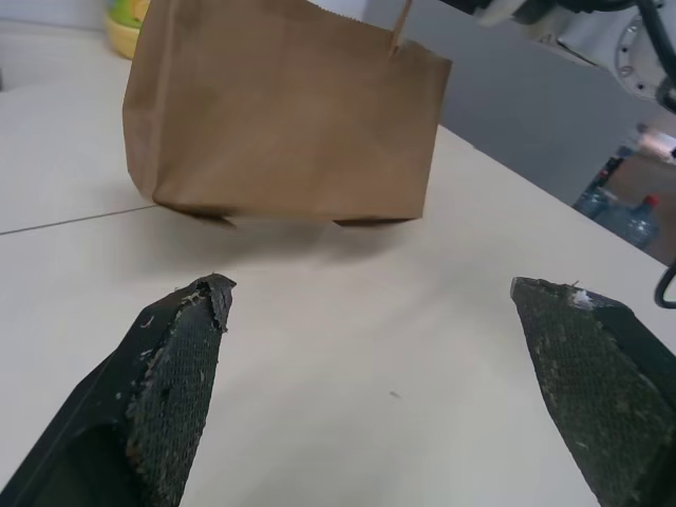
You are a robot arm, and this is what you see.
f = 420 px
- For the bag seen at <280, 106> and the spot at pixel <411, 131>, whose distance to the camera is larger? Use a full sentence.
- Comparing the bag seen at <280, 106> with the spot at pixel <411, 131>, the object at greater depth is the spot at pixel <411, 131>.
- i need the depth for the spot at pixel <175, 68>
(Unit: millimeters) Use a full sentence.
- The spot at pixel <175, 68> has a depth from the camera of 214 millimeters.
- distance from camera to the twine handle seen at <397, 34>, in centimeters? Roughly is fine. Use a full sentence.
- The range from the camera to the twine handle seen at <397, 34> is 27 centimeters.
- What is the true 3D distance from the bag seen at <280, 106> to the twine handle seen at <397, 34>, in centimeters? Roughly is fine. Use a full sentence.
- The segment joining the bag seen at <280, 106> and the twine handle seen at <397, 34> has a length of 9 centimeters.
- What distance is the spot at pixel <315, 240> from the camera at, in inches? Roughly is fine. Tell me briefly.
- The spot at pixel <315, 240> sits 14 inches from the camera.
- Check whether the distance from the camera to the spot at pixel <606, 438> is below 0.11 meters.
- yes
